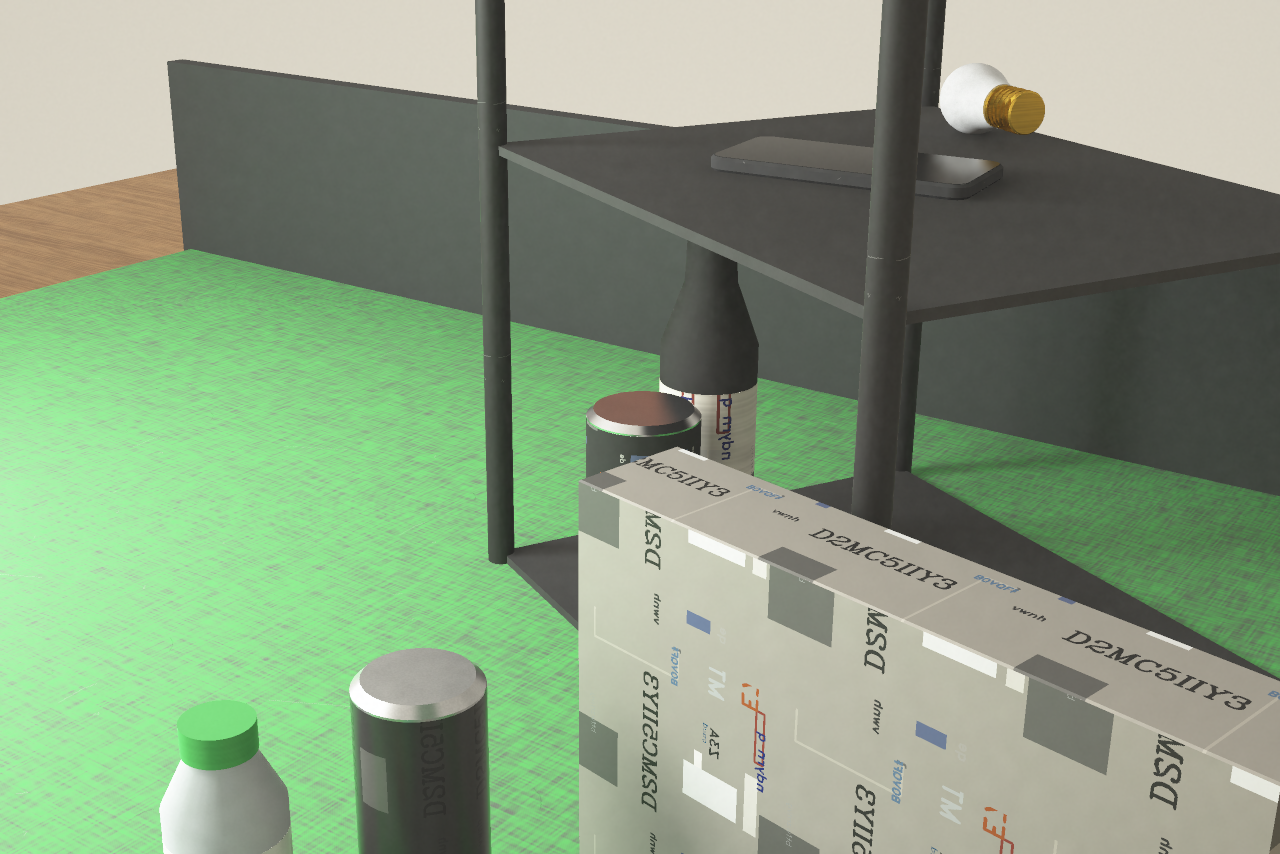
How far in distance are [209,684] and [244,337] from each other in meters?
0.63

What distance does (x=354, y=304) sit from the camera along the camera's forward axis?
1.57m

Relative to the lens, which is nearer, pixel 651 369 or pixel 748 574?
pixel 748 574

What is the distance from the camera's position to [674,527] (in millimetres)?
634

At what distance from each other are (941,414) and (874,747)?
74.0 cm

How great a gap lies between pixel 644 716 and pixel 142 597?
43.9 centimetres

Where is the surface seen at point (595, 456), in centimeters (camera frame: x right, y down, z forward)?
(-2.5, 1.7, 93.5)

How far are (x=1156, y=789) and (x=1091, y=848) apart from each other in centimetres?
3.6

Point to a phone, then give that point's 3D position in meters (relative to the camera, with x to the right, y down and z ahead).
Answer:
(852, 166), at (0.112, -0.137, 0.868)

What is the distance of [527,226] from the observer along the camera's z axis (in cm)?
148.4

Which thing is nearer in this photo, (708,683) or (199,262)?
(708,683)

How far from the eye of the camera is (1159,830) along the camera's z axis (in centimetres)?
50.2

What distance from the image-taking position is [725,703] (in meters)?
0.64

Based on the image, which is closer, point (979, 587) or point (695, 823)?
point (979, 587)

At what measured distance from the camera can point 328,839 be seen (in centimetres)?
76.7

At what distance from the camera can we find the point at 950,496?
3.741 ft

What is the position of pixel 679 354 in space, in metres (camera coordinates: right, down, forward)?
(0.024, -0.043, 0.985)

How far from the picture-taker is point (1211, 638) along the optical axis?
3.153 feet
